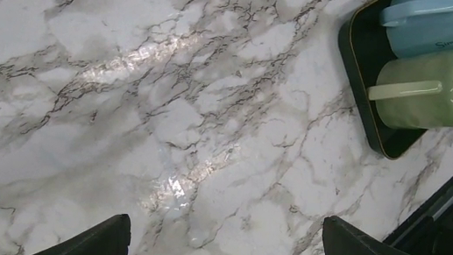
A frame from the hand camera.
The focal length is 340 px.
If a marble started at the green mug and rolled straight toward the right edge of the photo, would it cross the photo's centre line?
Answer:
No
In image pixel coordinates, with x growing rightward, does the green mug have a smaller x value than the marble?
Answer:
No
Were the marble dragged directly toward the gripper, would it drift right or left in this view?
Answer:
Right
